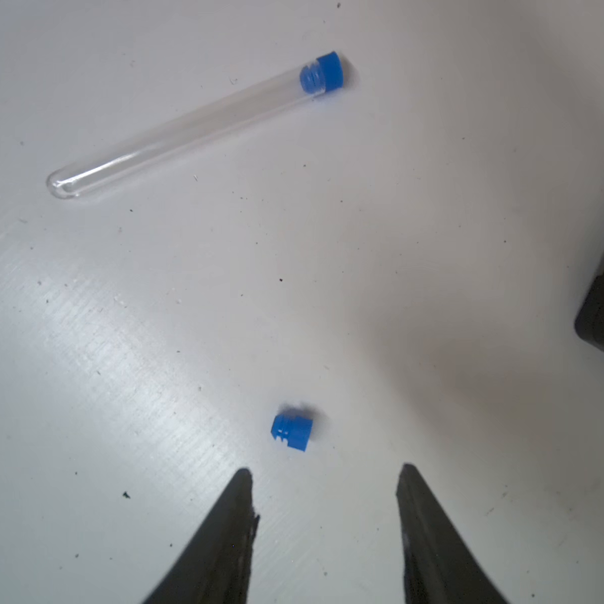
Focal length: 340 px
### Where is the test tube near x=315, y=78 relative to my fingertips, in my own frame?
left by 3 mm / up by 104 mm / forward by 151 mm

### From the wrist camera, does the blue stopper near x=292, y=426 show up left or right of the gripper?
left

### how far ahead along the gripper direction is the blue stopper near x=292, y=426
74 mm

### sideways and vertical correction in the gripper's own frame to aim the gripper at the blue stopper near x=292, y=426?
left by 16 mm / down by 55 mm

